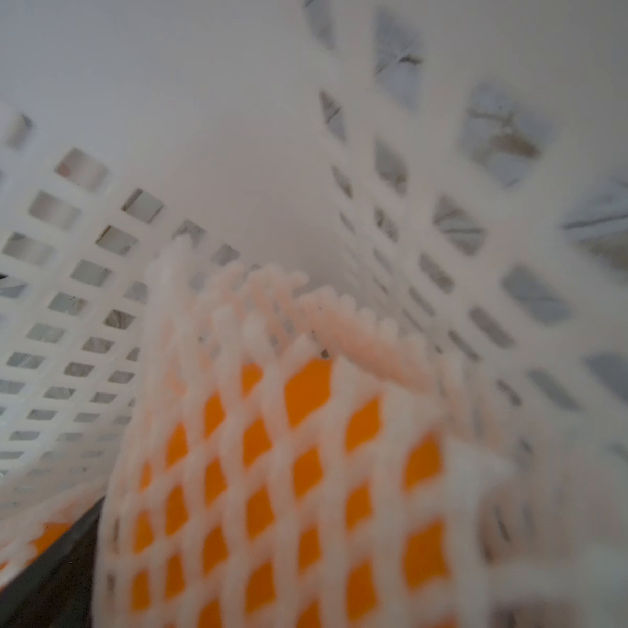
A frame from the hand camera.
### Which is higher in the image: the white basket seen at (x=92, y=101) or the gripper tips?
the white basket seen at (x=92, y=101)

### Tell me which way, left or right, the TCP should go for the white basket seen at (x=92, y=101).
left

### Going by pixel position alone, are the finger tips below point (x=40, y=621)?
no

